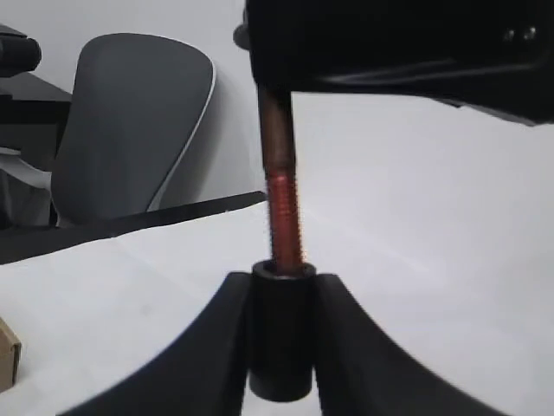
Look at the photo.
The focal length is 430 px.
Question: Give the depth of the sleeve near (282, 342) relative to the camera. A rough figure will do. Tell me briefly.
Answer: The depth at the sleeve near (282, 342) is 105 millimetres.

Question: Kindly provide the distance between the bolt near (282, 203) and the sleeve near (282, 342). A rough figure will do. Answer in a sentence.
Answer: The estimated distance from the sleeve near (282, 342) to the bolt near (282, 203) is 34 millimetres.

Question: distance from the point at (231, 317) to the point at (386, 244)? A rough figure will do. Answer in a sentence.
Answer: The point at (386, 244) lies at a distance from the point at (231, 317) of about 711 millimetres.

